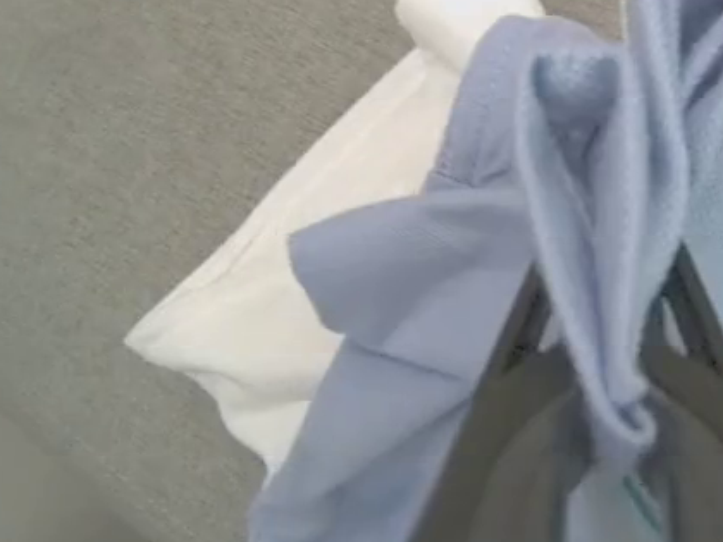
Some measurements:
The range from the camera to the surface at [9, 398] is 34 centimetres.
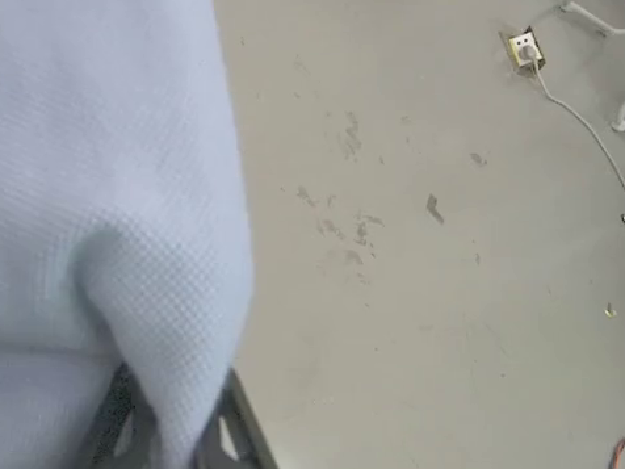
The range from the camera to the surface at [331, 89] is 121 centimetres.
